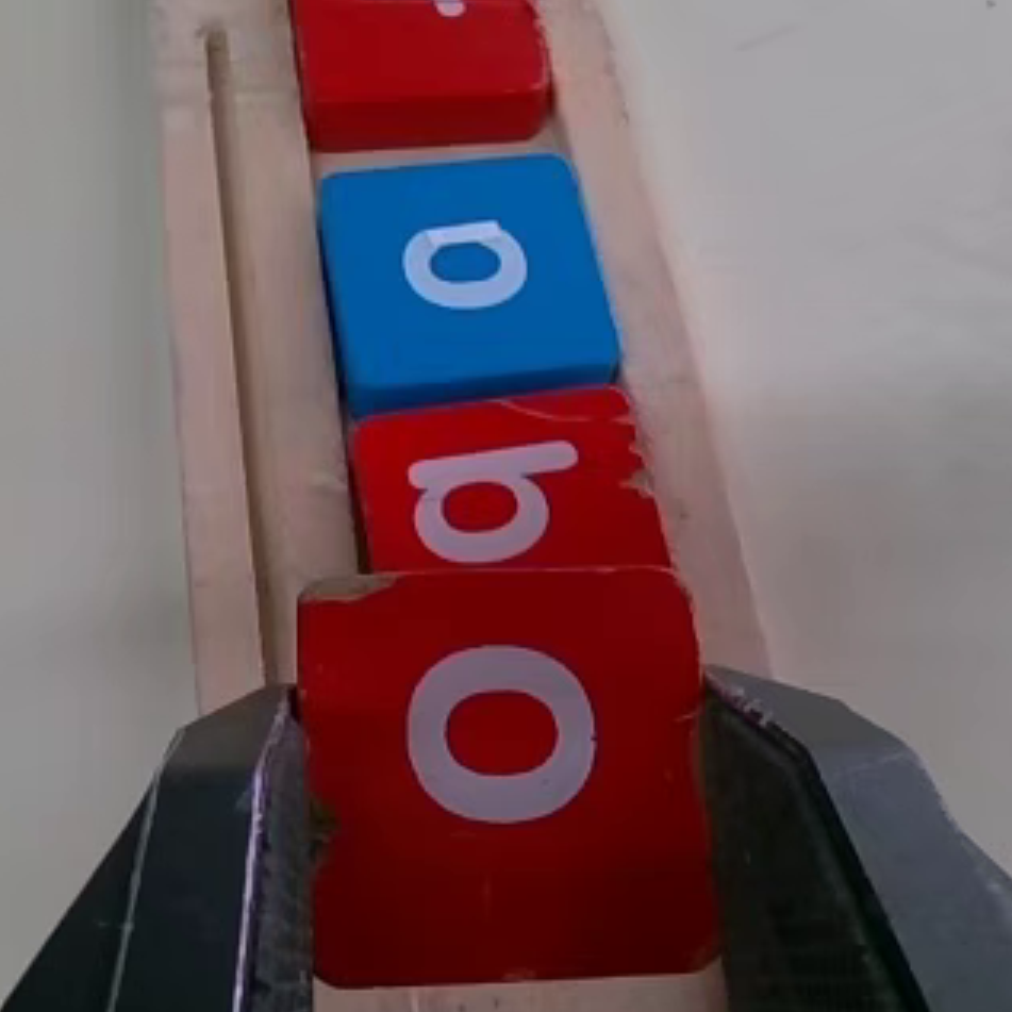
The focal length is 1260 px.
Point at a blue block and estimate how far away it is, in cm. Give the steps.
Position in the image: (467, 285)
Opposite edges: (331, 297), (594, 260)
Span in the image = sqrt((594 - 331)**2 + (297 - 260)**2) = 266 px
Physical span ~ 3.1 cm
Distance from the camera = focal length * physical span / span in the image = 1260 * 3.1 / 266 = 14.7 cm
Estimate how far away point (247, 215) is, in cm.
15.3
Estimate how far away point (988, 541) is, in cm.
14.0
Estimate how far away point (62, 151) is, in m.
0.161
